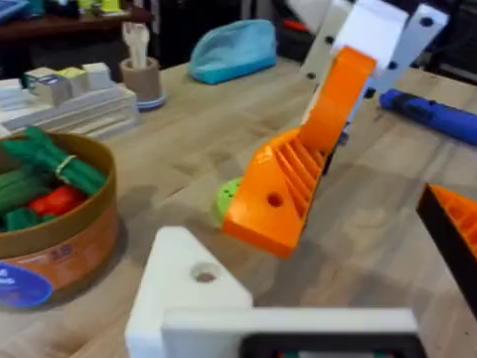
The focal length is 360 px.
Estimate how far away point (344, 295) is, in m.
0.345
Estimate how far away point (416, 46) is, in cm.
23.4
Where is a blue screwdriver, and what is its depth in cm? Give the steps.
Position in the image: (465, 125)
Endpoints: (442, 132), (450, 106)
Span in the image = sqrt((450 - 442)**2 + (132 - 106)**2) = 27 px
Physical span ~ 4.4 cm
Distance = focal length * physical span / span in the image = 360 * 4.4 / 27 = 58.7 cm
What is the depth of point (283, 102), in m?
0.674
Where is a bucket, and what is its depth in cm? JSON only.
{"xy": [32, 265], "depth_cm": 26.6}
